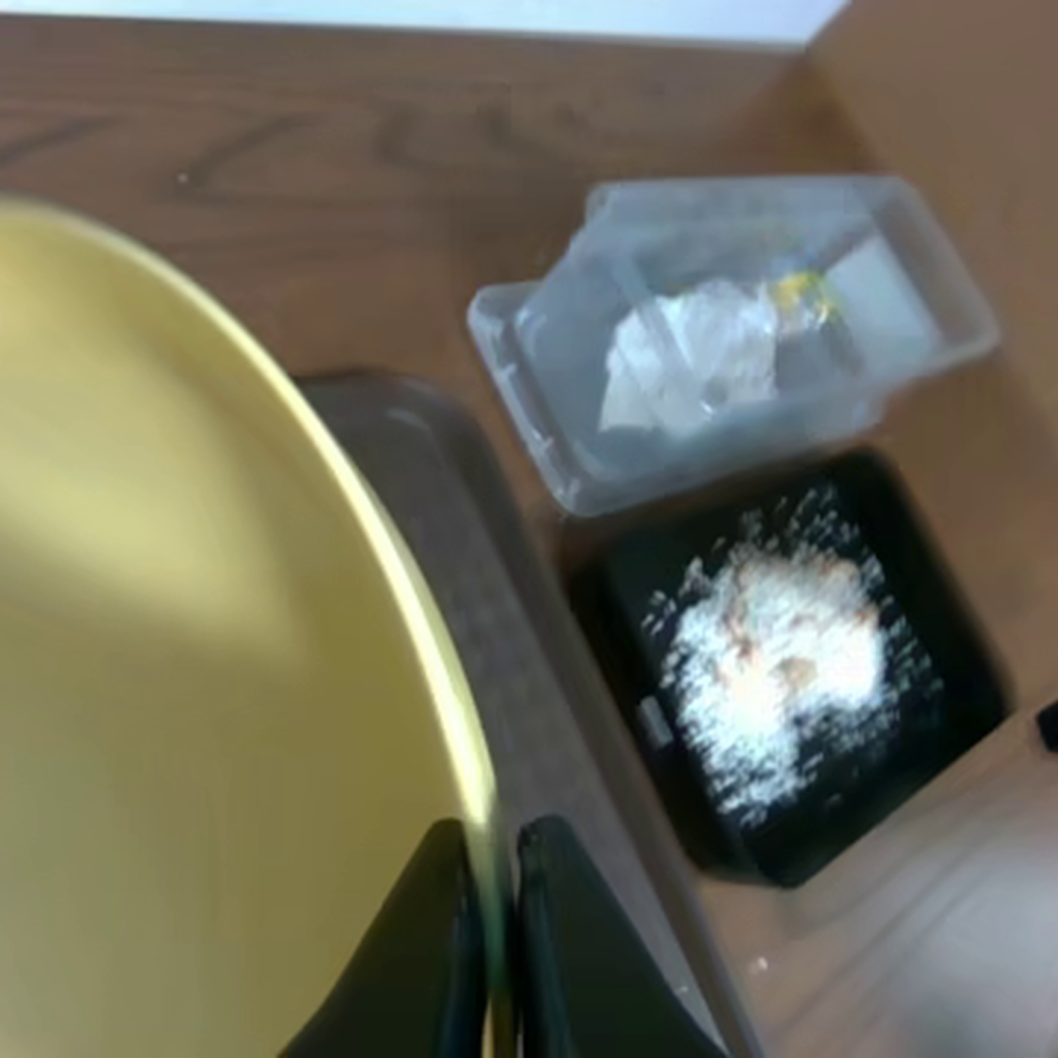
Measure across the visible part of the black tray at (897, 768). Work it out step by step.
Real size ≈ 19.4 cm
Edges: (722, 503), (871, 826)
Size in pixels = √((871 − 722)² + (826 − 503)²) = 356 px
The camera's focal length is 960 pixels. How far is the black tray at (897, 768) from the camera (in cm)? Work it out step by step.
Distance from the camera = focal length × real size ÷ size in pixels = 960 × 19.4 ÷ 356 = 52.3 cm
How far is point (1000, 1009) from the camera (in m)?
0.53
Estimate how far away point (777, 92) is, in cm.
82.4
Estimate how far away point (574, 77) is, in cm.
67.4
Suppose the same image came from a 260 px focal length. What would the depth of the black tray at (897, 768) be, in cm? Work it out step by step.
Distance from the camera = focal length × real size ÷ size in pixels = 260 × 19.4 ÷ 356 = 14.2 cm
